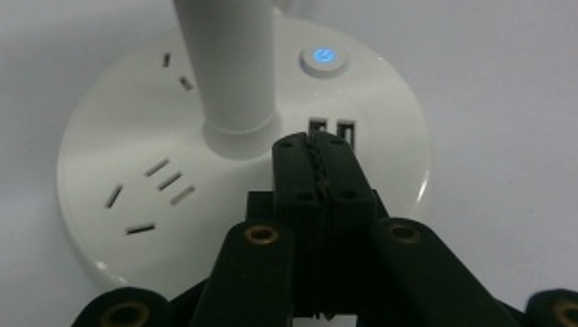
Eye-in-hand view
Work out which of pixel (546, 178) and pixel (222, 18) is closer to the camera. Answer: Pixel (222, 18) is the nearer one.
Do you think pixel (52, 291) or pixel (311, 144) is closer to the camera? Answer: pixel (311, 144)
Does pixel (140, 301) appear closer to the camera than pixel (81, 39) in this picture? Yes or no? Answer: Yes.
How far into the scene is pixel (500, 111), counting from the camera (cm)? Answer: Estimated at 17.2 cm.
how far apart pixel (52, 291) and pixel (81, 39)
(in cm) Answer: Around 12.6 cm.
